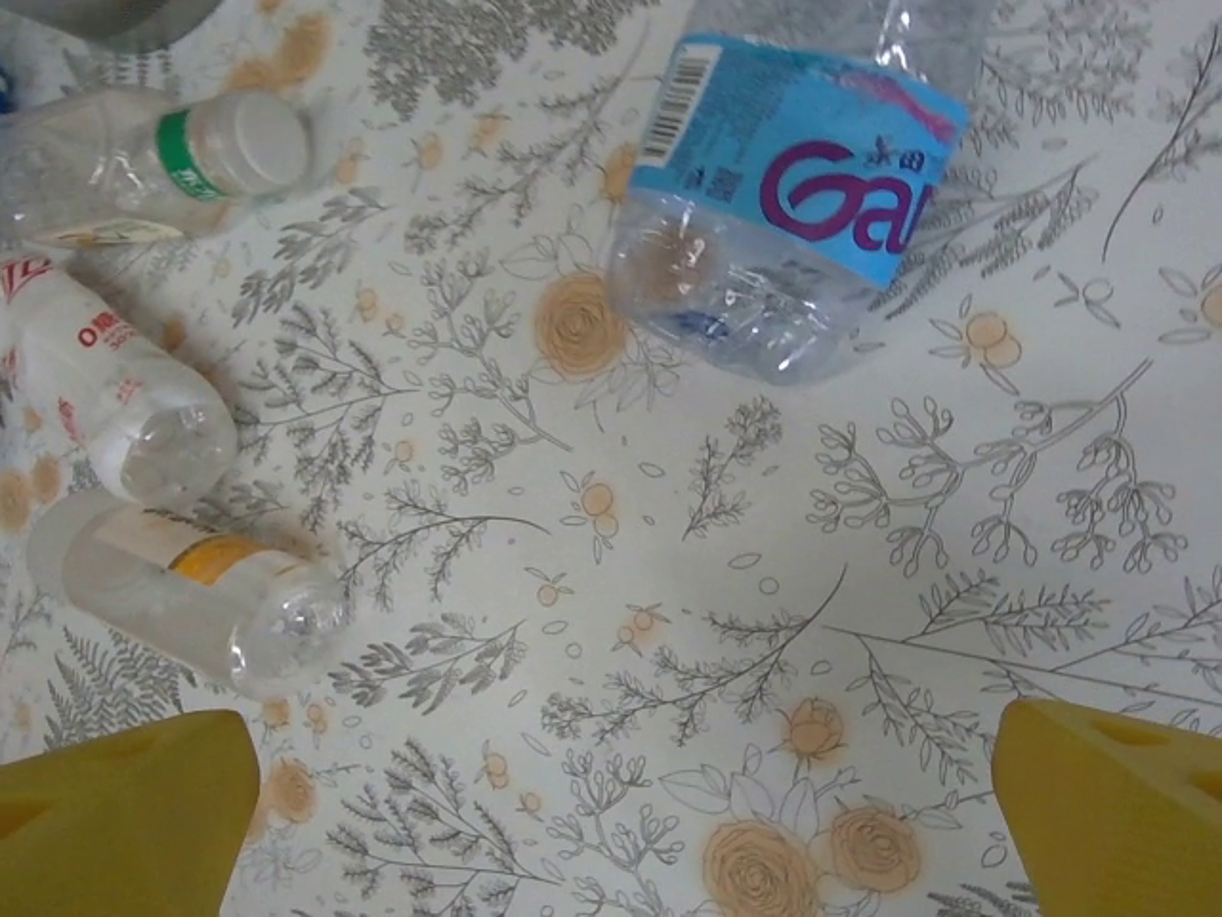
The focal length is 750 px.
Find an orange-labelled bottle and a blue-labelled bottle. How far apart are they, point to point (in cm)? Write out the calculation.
Orange-labelled bottle: at (191, 585), depth ≈ 29.4 cm
Blue-labelled bottle: at (793, 182), depth ≈ 19.2 cm
Difference across the image ≈ 24.7 cm
Depth difference = 29.4 - 19.2 = 10.2 cm
Straight-line distance = √(difference across the image² + depth difference²) = √(24.7² + 10.2²) = 26.7 cm
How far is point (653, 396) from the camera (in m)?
0.264
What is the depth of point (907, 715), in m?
0.227
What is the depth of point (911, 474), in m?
0.227
